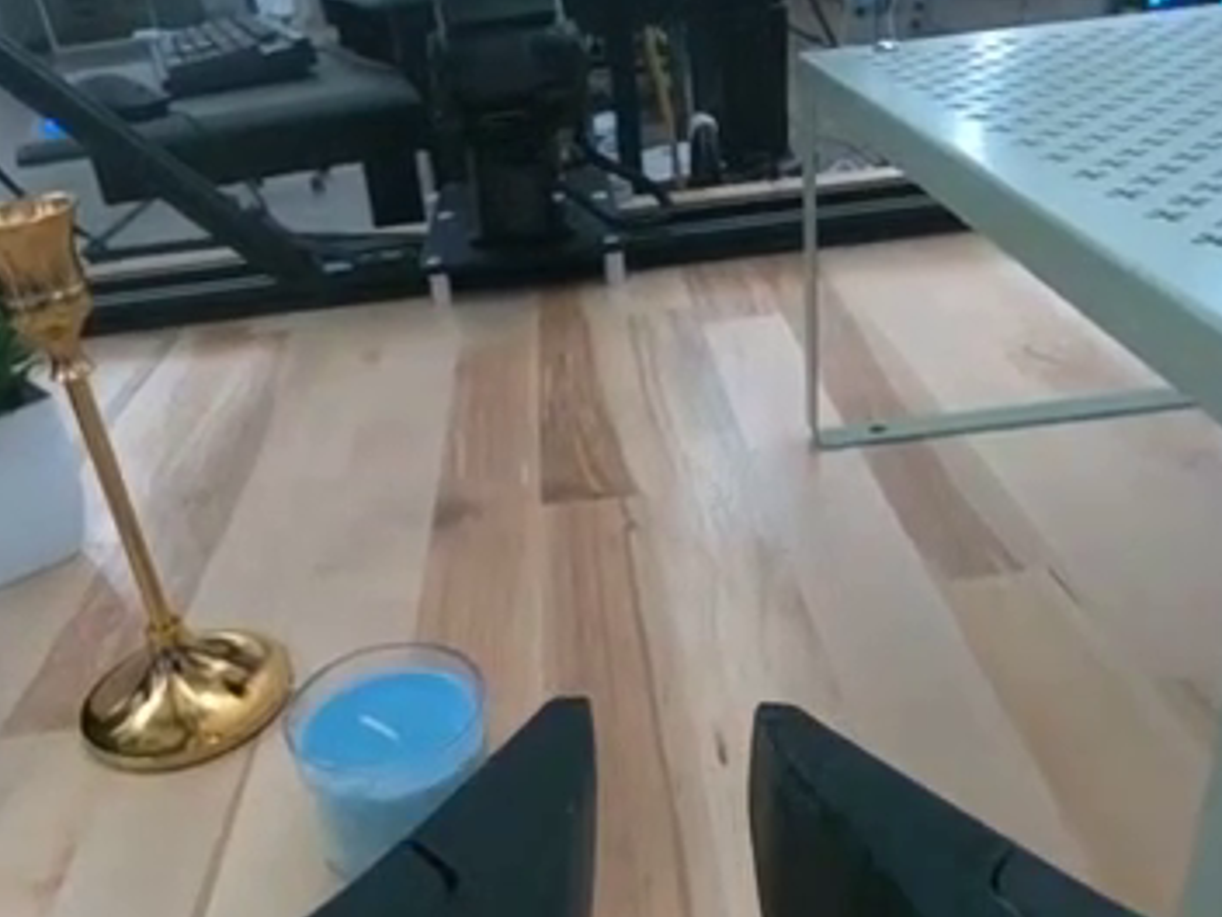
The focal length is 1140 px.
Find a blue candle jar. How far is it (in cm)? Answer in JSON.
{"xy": [383, 710], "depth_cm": 29.0}
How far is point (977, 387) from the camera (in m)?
0.512
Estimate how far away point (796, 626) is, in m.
0.369
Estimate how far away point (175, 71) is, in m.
1.084
